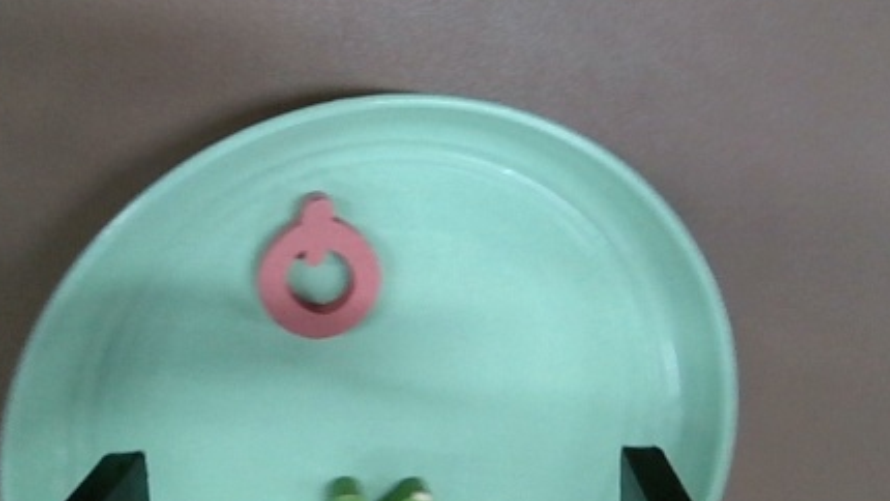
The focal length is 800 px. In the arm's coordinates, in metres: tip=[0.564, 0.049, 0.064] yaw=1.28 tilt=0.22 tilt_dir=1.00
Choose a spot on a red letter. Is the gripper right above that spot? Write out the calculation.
Red letter: at (321, 280)
Where the gripper would land: (348, 341)
Gap right in the image ≈ -0.007 m
Gap up in the image ≈ 0.020 m
Image right, in the arm's axes = (cos(yaw), sin(yaw)) = (cos(1.28), sin(1.28)) = (0.287, 0.958)
Image up, in the arm's axes = (-sin(yaw), cos(yaw)) = (-0.958, 0.287)
Move = gap right * image right + gap up * image up = -0.007 * (0.287, 0.958) + 0.020 * (-0.958, 0.287) = (-0.021, -0.001) m
New position = tip + move = (0.564, 0.049) + (-0.021, -0.001) = (0.543, 0.048) m
Distance to move = sqrt((-0.021)^2 + (-0.001)^2) = 0.021 m
Lined up (within 0.02 m)? 0.021 >= 0.02, so no
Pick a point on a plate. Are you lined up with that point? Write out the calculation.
Plate: at (601, 272)
Where the gripper would land: (348, 341)
Gap right in the image ≈ 0.077 m
Gap up in the image ≈ 0.016 m
Image right, in the arm's axes = (cos(yaw), sin(yaw)) = (cos(1.28), sin(1.28)) = (0.287, 0.958)
Image up, in the arm's axes = (-sin(yaw), cos(yaw)) = (-0.958, 0.287)
Move = gap right * image right + gap up * image up = 0.077 * (0.287, 0.958) + 0.016 * (-0.958, 0.287) = (0.007, 0.078) m
New position = tip + move = (0.564, 0.049) + (0.007, 0.078) = (0.571, 0.127) m
Distance to move = sqrt(0.007^2 + 0.078^2) = 0.078 m
Lined up (within 0.02 m)? 0.078 >= 0.02, so no
